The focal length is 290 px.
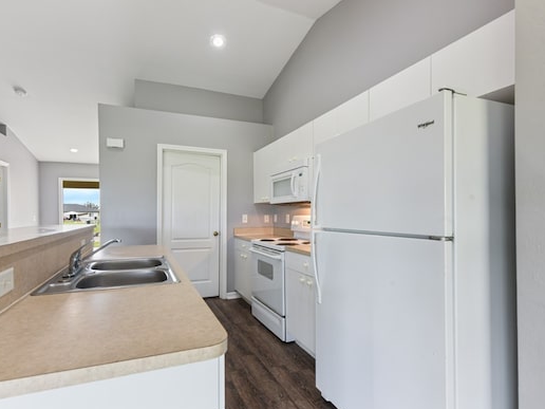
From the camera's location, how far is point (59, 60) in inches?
126

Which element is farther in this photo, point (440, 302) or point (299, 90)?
point (299, 90)

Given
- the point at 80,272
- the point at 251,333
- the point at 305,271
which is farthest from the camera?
the point at 251,333

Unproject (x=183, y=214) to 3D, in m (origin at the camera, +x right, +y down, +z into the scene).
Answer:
(-1.19, 0.12, 3.68)

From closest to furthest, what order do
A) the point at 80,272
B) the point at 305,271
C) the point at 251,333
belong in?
1. the point at 80,272
2. the point at 305,271
3. the point at 251,333

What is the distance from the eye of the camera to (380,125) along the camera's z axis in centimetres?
142

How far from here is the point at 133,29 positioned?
9.66ft

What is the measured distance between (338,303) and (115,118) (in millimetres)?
3115

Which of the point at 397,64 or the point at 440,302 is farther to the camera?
the point at 397,64

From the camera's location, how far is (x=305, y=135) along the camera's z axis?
2.84 metres

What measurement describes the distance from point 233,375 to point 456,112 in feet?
6.89

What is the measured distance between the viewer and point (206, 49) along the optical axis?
3.35 metres

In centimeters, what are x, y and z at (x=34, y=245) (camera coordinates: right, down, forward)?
(-92, 16, 103)

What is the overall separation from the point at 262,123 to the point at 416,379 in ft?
12.7

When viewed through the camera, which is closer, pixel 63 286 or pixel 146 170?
pixel 63 286

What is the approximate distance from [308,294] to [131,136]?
105 inches

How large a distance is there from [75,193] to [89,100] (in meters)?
4.22

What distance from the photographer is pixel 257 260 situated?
3.10m

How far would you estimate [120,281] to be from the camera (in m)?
1.56

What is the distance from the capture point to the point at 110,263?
5.72 feet

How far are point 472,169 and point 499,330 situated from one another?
669 millimetres

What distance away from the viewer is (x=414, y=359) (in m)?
1.27

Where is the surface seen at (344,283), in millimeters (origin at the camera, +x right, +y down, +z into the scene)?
(388, 435, 1629)
